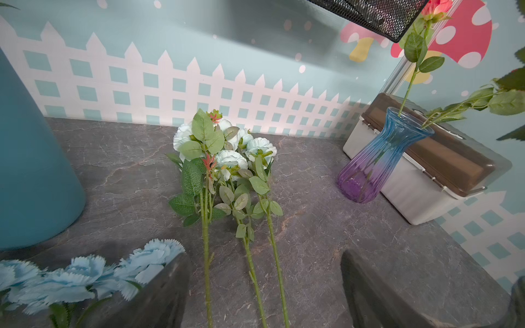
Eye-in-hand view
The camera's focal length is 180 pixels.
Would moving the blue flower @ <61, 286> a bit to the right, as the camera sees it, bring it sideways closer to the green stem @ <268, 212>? yes
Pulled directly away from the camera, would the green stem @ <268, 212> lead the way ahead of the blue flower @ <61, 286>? yes
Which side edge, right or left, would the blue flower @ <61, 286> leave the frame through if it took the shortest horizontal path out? left
